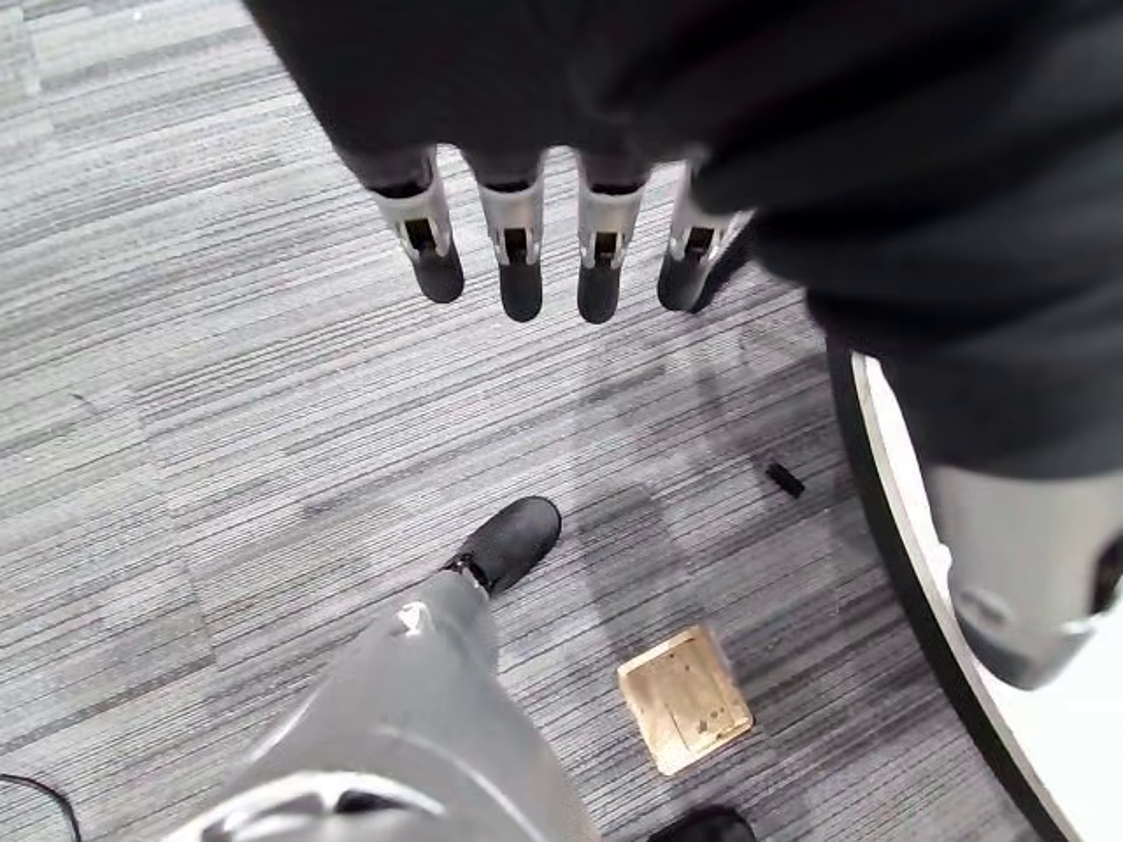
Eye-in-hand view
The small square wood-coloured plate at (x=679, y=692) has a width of 102 mm.
